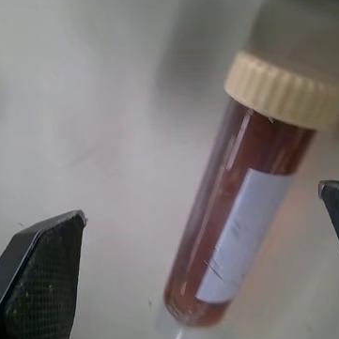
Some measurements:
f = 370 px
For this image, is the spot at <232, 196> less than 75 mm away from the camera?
No.
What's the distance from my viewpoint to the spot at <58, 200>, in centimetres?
20.2 cm.
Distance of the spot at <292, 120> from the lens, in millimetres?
99 mm.
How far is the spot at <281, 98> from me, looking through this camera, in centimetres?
9.8 cm.
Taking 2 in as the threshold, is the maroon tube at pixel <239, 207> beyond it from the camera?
Yes.
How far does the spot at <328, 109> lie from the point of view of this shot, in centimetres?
9.9 cm.
